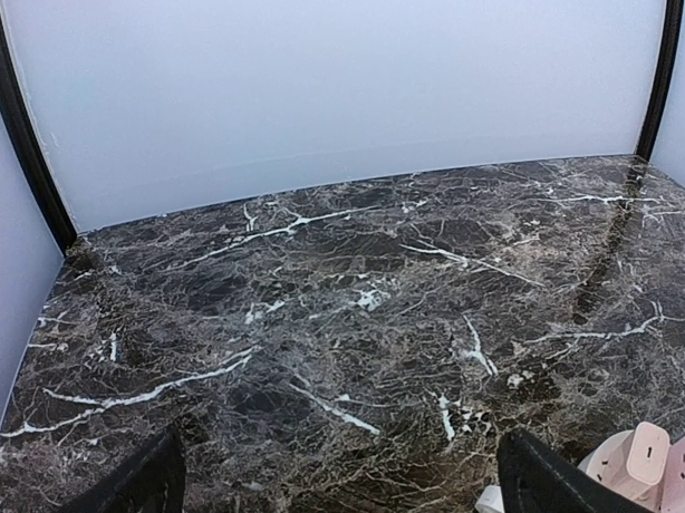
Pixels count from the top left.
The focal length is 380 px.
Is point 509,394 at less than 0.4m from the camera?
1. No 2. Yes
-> 2
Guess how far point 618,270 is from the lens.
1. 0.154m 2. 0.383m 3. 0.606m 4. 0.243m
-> 2
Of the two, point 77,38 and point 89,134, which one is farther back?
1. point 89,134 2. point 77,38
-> 1
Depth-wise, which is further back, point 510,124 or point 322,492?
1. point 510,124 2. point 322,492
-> 1
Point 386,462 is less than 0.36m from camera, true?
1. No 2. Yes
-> 2
